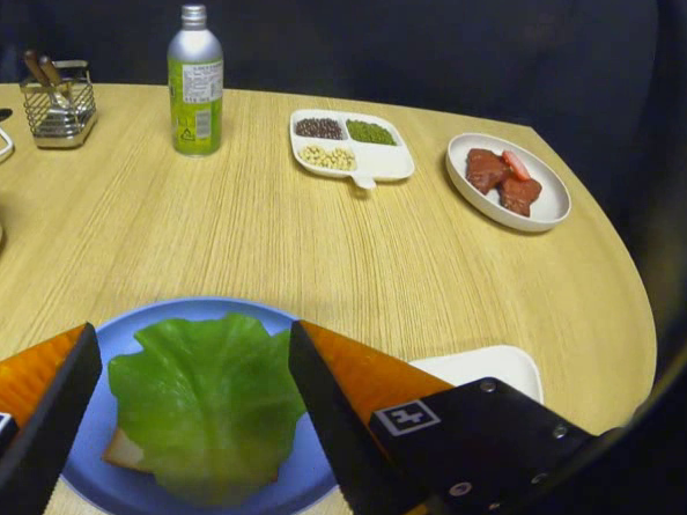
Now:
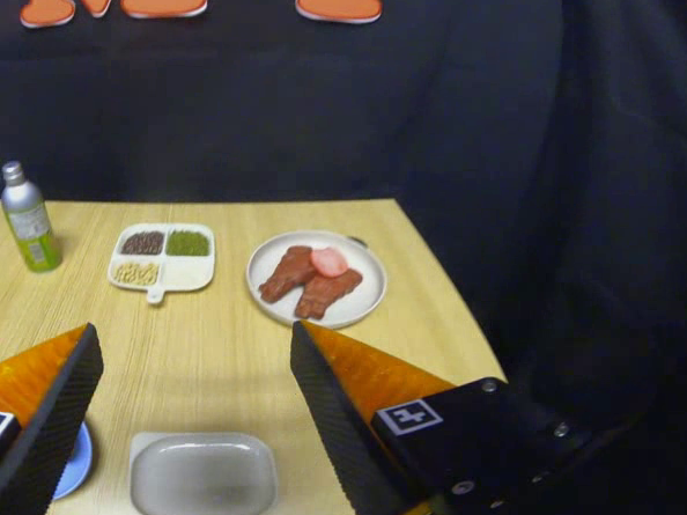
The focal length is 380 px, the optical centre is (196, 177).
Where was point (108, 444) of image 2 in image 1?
hidden
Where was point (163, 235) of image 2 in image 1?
[338, 122]
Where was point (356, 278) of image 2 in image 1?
[537, 187]
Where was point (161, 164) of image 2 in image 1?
[313, 61]
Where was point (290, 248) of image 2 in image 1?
[472, 150]
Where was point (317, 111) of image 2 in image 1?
[474, 28]
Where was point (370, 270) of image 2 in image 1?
[548, 180]
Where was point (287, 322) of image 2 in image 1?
[499, 220]
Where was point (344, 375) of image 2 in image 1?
on the gripper
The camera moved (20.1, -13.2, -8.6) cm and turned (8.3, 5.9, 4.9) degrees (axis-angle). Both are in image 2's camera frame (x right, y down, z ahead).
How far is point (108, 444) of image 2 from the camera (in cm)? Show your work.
Same point in image 1: hidden, so can't triangulate
Depth by eye ≈ 29.0 cm
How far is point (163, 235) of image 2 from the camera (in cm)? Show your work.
Same point in image 1: (338, 122)
Lens distortion: too large to triangulate
Depth by eye ≈ 61.7 cm
